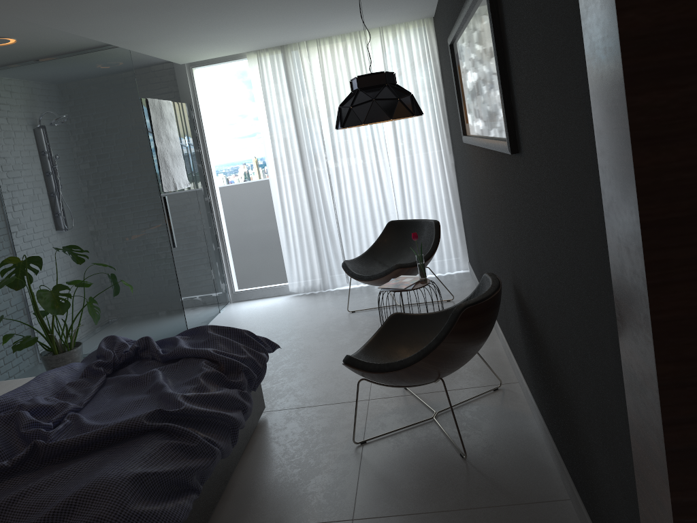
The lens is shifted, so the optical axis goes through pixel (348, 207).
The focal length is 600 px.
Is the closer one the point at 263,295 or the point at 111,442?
the point at 111,442

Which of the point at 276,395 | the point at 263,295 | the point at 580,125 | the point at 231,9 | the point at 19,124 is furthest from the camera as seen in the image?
the point at 263,295

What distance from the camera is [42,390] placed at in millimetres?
2826

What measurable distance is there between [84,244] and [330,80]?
2.70 m

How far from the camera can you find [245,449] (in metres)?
3.13

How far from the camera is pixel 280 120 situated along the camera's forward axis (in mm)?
5931

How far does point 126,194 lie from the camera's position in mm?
5044

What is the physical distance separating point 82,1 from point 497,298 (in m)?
2.72

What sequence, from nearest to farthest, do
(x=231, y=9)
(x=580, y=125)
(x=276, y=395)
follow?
(x=580, y=125) < (x=276, y=395) < (x=231, y=9)

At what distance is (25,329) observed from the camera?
521cm

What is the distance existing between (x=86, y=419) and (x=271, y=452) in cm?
97

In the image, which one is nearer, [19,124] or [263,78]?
[19,124]

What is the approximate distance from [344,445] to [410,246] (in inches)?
102

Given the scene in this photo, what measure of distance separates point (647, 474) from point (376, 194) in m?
5.32

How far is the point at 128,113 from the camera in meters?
4.95

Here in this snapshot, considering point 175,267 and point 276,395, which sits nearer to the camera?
point 276,395

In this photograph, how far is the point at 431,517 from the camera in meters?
2.34

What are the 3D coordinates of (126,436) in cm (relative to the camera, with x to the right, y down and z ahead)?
(-85, 87, 229)

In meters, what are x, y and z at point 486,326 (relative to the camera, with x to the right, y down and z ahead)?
(0.64, 0.55, 2.79)

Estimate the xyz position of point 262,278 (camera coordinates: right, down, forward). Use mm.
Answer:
(-908, 748, 6337)

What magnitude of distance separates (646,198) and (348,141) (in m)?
5.42

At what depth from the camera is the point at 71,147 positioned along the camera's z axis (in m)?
5.03

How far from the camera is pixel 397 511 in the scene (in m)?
2.42
